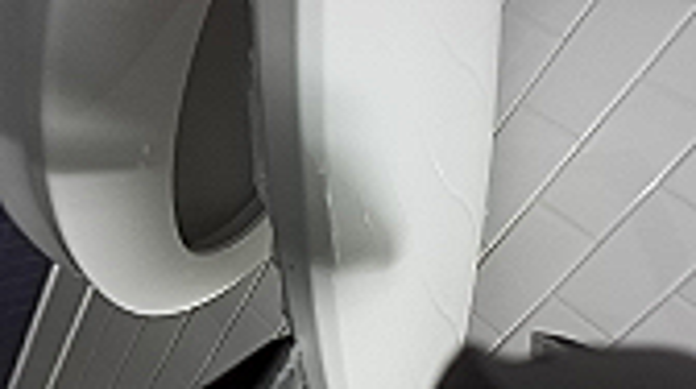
| the spot at pixel [43, 287] z-depth (metres) | 0.77 |
| d(the spot at pixel [26, 312], the spot at pixel [602, 250]) (metres) | 1.04 |
| the spot at pixel [623, 237] / the spot at pixel [524, 184] distance (metres) | 0.12 |
| viewer distance to the spot at pixel [524, 184] (metres) | 0.44 |
| the spot at pixel [43, 287] to the spot at pixel [611, 97] straight line (metres) | 1.03 |
